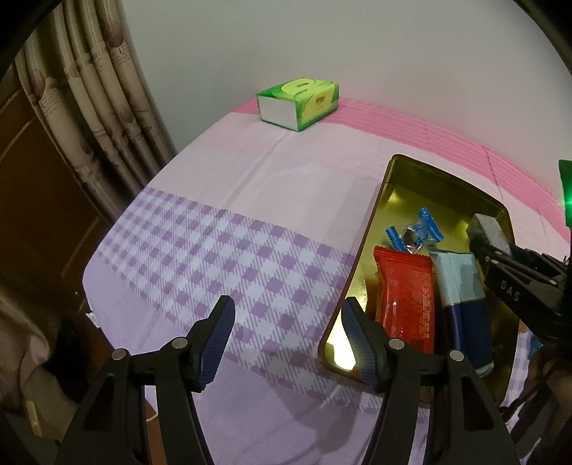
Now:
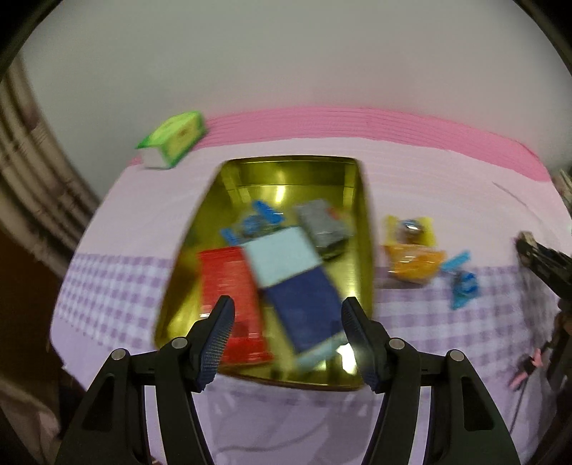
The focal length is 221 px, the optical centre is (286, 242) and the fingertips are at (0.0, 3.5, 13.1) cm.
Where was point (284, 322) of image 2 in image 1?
[461, 344]
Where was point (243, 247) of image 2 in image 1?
[435, 260]
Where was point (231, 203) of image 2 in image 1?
[386, 199]
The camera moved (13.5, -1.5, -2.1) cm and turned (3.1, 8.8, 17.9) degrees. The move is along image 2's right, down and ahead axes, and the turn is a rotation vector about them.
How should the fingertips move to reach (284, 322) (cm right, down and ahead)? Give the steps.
Match in image 1: (461, 344)
Lens distortion: too large to triangulate
Depth by eye ~ 15.3 cm
Right of the camera ~ -0.1 cm
Down from the camera ~ 5.8 cm
From the fingertips = (right, down, depth) - fingertips = (-0.1, 5.8, 15.3) - (0.0, 3.5, 13.1) = (-0.1, 2.3, 2.2) cm
Between the fingers? no
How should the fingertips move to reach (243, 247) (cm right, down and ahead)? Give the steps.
Match in image 1: (435, 260)
Lens distortion: too large to triangulate
Depth by eye ~ 19.5 cm
Right of the camera = (x - centre x) * depth / focal length = (243 - 286) * 19.5 / 221 = -3.8 cm
Down from the camera = (y - centre y) * depth / focal length = (247 - 242) * 19.5 / 221 = 0.4 cm
From the fingertips = (right, down, depth) - fingertips = (-3.8, 0.4, 19.5) - (0.0, 3.5, 13.1) = (-3.8, -3.1, 6.4) cm
Between the fingers? no
